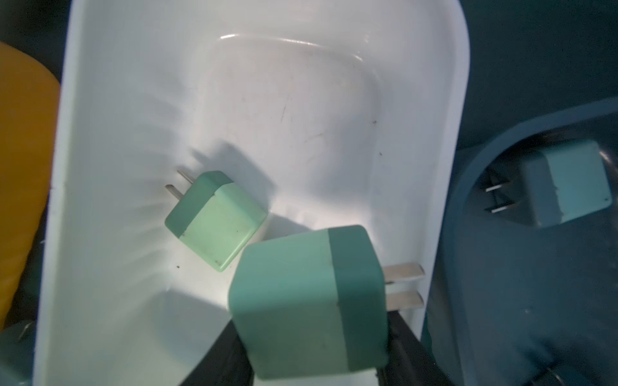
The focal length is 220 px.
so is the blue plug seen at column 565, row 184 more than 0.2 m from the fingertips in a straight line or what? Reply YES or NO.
NO.
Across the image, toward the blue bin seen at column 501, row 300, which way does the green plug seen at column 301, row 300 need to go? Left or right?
right
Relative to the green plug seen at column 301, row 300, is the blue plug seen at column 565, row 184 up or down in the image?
up
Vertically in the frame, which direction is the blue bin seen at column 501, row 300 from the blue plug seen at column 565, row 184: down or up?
down
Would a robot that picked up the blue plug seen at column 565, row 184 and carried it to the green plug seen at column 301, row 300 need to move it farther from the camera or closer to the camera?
closer
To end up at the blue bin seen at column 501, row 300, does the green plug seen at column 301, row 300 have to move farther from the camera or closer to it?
farther
